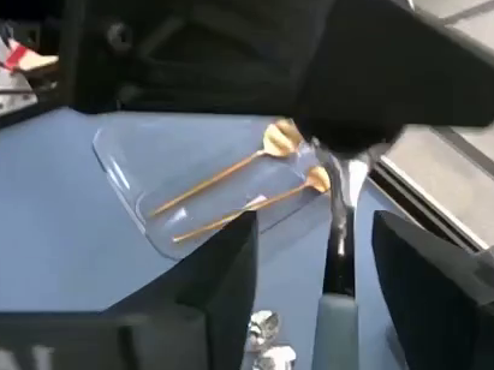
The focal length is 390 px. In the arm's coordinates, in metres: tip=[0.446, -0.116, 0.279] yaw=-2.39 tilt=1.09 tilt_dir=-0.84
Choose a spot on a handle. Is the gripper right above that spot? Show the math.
Handle: pixel (248, 160)
Going straight down, the gripper lands at: (325, 229)
Gap right in the image ≈ -0.048 m
Gap up in the image ≈ 0.262 m
Image right, in the arm's axes = (cos(yaw), sin(yaw)) = (cos(-2.39), sin(-2.39)) = (-0.731, -0.683)
Image up, in the arm's axes = (-sin(yaw), cos(yaw)) = (0.683, -0.731)
Move = gap right × image right + gap up × image up = -0.048 × (-0.731, -0.683) + 0.262 × (0.683, -0.731) = (0.214, -0.159) m
Target = tip + move = (0.446, -0.116) + (0.214, -0.159) = (0.660, -0.275) m
Length of the move = √(0.214² + (-0.159)²) = 0.267 m
Lined up (within 0.02 m)? 0.267 ≥ 0.02, so no
